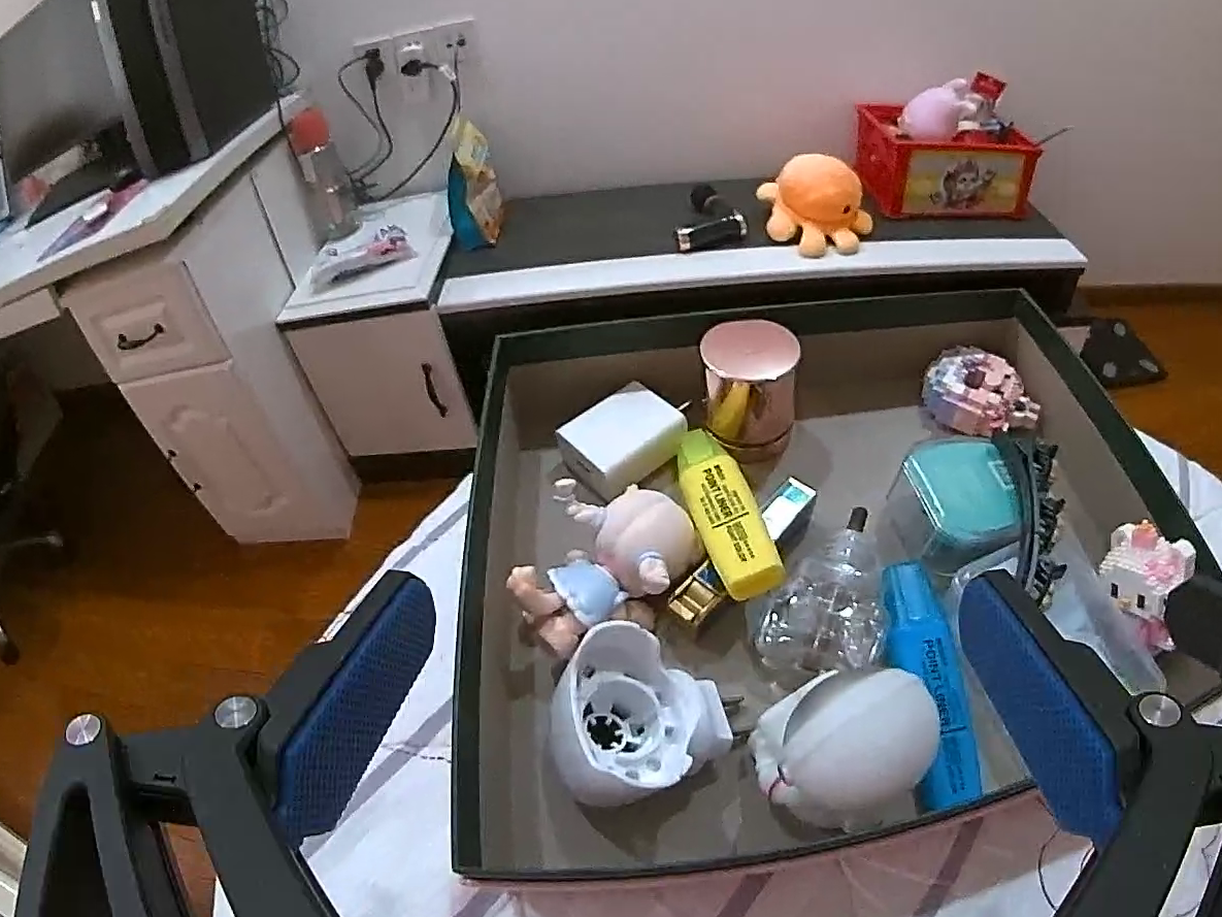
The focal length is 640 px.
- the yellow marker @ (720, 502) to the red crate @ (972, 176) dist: 107 cm.
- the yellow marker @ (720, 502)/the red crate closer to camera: The yellow marker.
